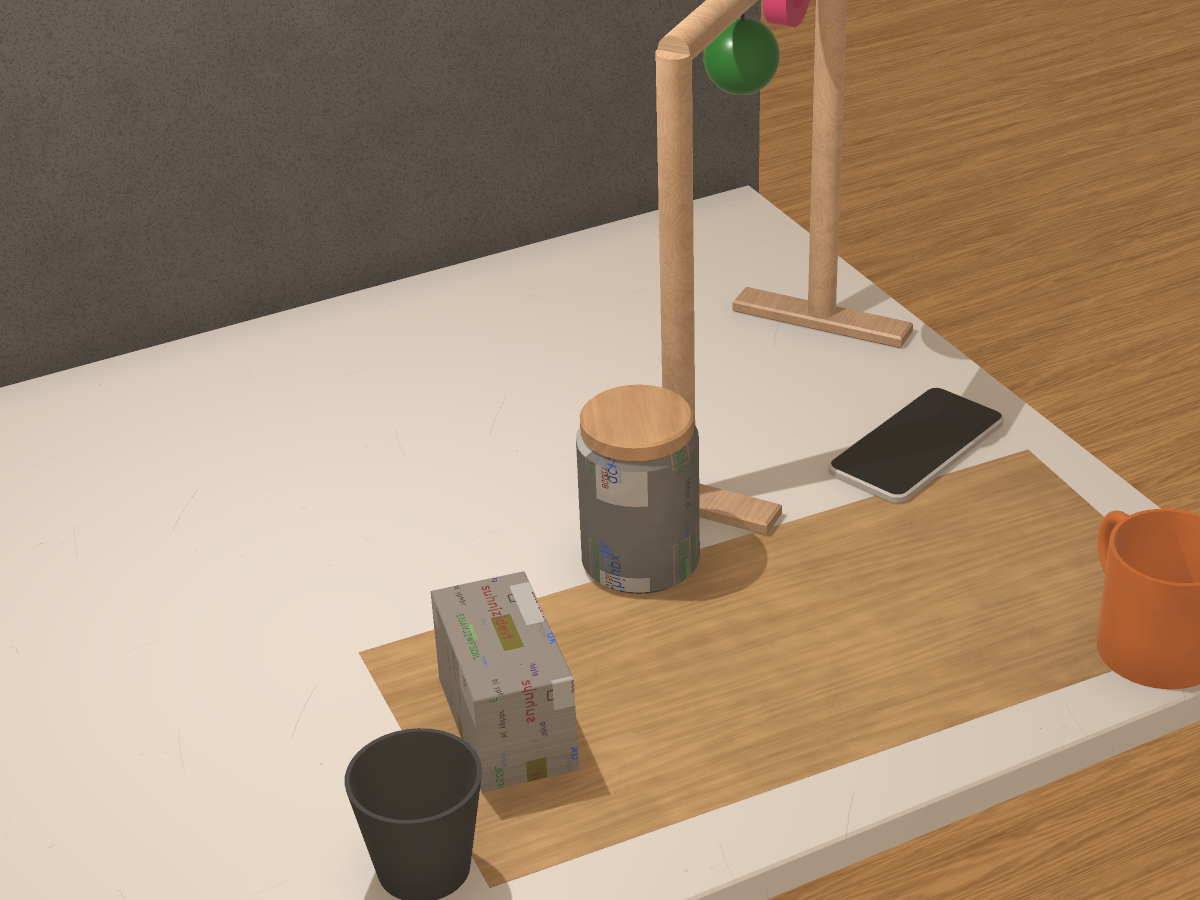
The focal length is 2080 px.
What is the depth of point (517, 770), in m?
1.369
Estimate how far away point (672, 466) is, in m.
1.477
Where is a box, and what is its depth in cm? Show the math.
Pixel: (505, 680)
Edges: (483, 580), (530, 780)
Size in pixels = √((530 - 483)² + (780 - 580)²) = 205 px
Real size ≈ 14.1 cm
Distance from the camera = focal length · real size / size in pixels = 2080 · 14.1 / 205 = 143.1 cm
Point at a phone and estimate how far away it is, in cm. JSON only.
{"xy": [915, 445], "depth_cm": 167.4}
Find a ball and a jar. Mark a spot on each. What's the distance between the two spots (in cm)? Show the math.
Ball: at (742, 57), depth ≈ 151.0 cm
Jar: at (638, 488), depth ≈ 147.9 cm
Difference in the image plane ≈ 32.2 cm
Depth difference = 151.0 - 147.9 = 3.1 cm
Distance = √(difference in the image plane² + depth difference²) = √(32.2² + 3.1²) = 32.3 cm
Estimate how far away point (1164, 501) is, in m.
2.935
